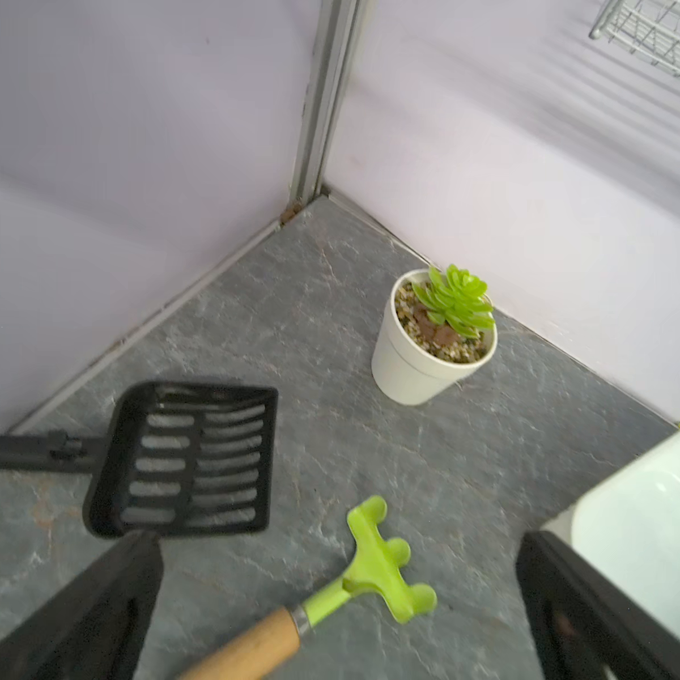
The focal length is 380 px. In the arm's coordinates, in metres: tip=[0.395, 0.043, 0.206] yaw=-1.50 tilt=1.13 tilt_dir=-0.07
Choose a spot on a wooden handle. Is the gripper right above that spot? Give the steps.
Wooden handle: at (268, 643)
Spot straight below the gripper: (247, 604)
Gap right in the picture ≈ 0.013 m
Gap up in the picture ≈ -0.019 m
Picture right, in the arm's axes = (cos(yaw), sin(yaw)) = (cos(-1.50), sin(-1.50)) = (0.071, -0.997)
Picture up, in the arm's axes = (-sin(yaw), cos(yaw)) = (0.997, 0.071)
Move = gap right × picture right + gap up × picture up = 0.013 × (0.071, -0.997) + (-0.019) × (0.997, 0.071) = (-0.018, -0.014) m
Target = tip + move = (0.395, 0.043) + (-0.018, -0.014) = (0.377, 0.029) m
Distance to move = √((-0.018)² + (-0.014)²) = 0.023 m
Lined up (within 0.02 m)? 0.023 ≥ 0.02, so no
